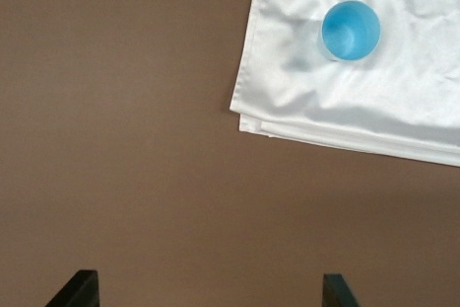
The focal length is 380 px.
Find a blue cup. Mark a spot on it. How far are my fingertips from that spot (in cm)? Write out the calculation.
Where the fingertips would meet: at (211, 290), depth: about 16.4 cm
Blue cup: at (352, 28), depth: about 52.5 cm
Ahead = object depth - fingertip depth = 52.5 - 16.4 = 36.1 cm
Right of the fingertips: about 17.1 cm
Down from the fingertips: about -22.5 cm
Distance = sqrt(ahead^2 + right^2 + down^2) = sqrt(36.1^2 + 17.1^2 + (-22.5)^2) = 45.8 cm
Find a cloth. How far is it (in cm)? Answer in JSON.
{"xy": [450, 90], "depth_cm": 56.5}
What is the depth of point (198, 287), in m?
0.604
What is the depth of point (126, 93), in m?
0.579
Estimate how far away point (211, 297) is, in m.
0.605
